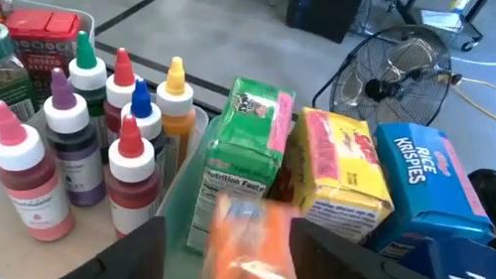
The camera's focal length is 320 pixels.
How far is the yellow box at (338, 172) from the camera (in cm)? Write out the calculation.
Real span: about 4.6 cm
Endpoints: (292, 187), (377, 160)
Apparent span = sqrt((377 - 292)^2 + (187 - 160)^2) = 89 px
Depth = focal length * real span / apparent span = 320 * 4.6 / 89 = 16.5 cm
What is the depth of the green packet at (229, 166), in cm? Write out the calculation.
Real span: about 3.9 cm
Endpoints: (204, 158), (273, 181)
Apparent span = sqrt((273 - 204)^2 + (181 - 158)^2) = 73 px
Depth = focal length * real span / apparent span = 320 * 3.9 / 73 = 17.1 cm
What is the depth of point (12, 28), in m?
0.294
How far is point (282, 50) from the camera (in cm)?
223.1
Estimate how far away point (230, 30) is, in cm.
233.6
